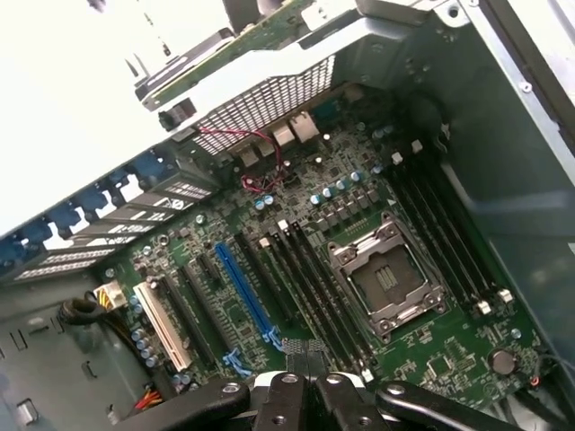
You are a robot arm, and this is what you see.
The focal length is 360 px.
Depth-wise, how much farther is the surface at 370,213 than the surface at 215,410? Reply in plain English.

Around 23.9 centimetres deeper.

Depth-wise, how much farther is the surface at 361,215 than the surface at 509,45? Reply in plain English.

Around 15.1 centimetres deeper.

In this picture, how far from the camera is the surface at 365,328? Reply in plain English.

Roughly 31.9 centimetres.

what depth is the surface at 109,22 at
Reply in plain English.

About 35.2 centimetres from the camera.

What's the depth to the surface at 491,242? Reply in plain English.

The camera is 30.6 centimetres from the surface at 491,242.

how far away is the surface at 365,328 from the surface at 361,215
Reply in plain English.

Roughly 10.2 centimetres.

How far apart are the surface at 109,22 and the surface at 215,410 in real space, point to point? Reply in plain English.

Approximately 39.7 centimetres.

